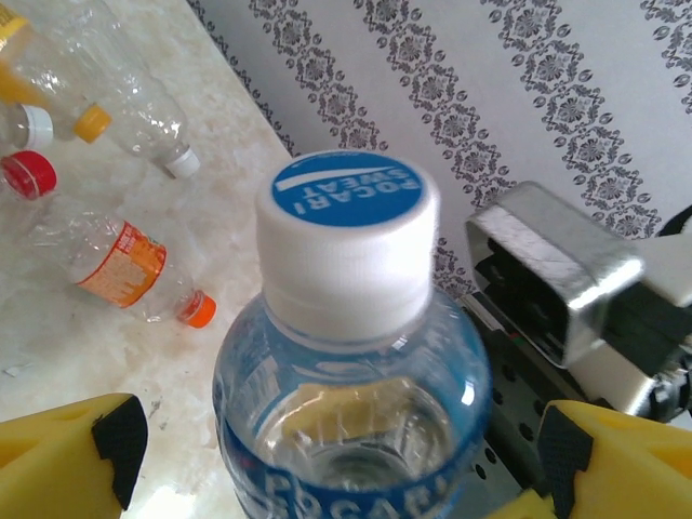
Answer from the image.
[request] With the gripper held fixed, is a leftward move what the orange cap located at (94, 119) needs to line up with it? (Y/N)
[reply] N
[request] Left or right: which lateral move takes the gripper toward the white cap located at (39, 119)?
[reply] Left
